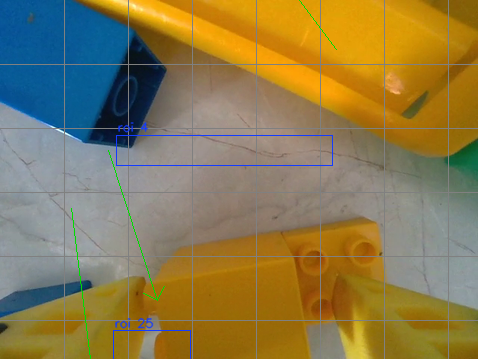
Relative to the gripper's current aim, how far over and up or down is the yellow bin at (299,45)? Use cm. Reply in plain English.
Lining up the fingers on the yellow bin at (299,45) means moving them 1.3 centimetres to the right and 7.1 centimetres up.
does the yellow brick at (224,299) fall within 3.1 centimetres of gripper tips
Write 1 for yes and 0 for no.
1
